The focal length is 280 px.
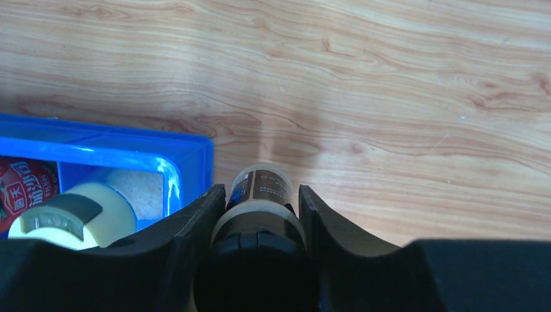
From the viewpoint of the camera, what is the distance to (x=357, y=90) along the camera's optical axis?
8.44 inches

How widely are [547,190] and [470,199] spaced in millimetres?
58

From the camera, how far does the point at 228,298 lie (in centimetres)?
8.1

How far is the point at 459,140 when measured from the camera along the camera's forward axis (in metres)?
0.218

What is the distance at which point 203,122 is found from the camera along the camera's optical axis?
229 mm

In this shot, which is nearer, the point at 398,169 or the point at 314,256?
the point at 314,256

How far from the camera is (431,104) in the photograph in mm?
213

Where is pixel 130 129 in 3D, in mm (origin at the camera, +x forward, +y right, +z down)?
(229, -117, -20)

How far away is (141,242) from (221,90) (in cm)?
16.6

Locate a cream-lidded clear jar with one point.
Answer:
[71, 218]

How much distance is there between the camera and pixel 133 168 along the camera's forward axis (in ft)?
0.496

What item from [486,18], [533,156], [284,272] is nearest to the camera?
[284,272]

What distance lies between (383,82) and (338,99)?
3.5cm

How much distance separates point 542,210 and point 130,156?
31.0 centimetres

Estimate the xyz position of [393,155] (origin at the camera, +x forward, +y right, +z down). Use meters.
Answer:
(0.225, 0.097, 0.001)

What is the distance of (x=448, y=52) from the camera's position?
0.666 ft

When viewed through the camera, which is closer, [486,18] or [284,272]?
[284,272]

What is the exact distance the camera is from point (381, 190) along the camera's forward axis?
232 mm

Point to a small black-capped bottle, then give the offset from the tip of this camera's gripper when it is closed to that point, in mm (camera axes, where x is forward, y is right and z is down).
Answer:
(260,221), offset (-54, 2, 3)
